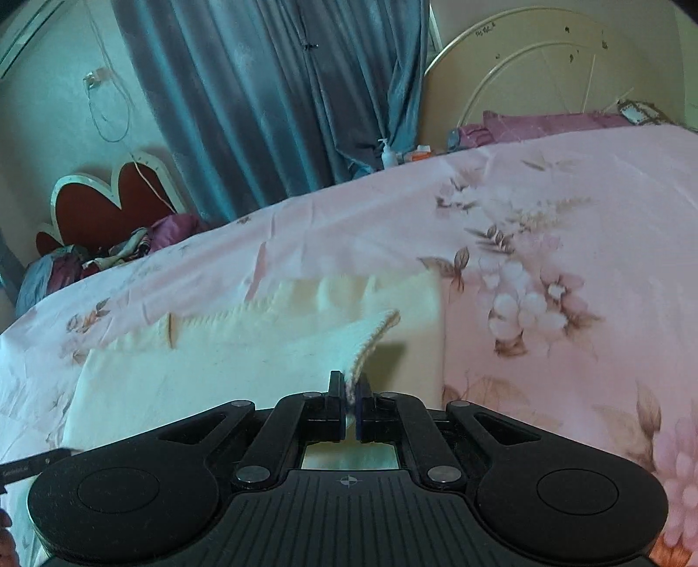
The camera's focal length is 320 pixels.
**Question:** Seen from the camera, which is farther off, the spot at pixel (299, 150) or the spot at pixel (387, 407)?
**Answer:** It's the spot at pixel (299, 150).

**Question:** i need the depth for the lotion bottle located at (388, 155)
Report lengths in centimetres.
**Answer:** 129.1 cm, roughly.

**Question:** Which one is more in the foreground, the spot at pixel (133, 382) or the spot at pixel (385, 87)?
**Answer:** The spot at pixel (133, 382) is closest.

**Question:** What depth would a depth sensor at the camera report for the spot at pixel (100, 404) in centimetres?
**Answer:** Looks like 26.7 cm.

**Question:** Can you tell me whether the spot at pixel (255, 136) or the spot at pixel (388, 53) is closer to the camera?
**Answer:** It's the spot at pixel (388, 53).

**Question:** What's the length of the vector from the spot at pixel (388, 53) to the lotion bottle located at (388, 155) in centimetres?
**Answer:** Around 48.8 cm.

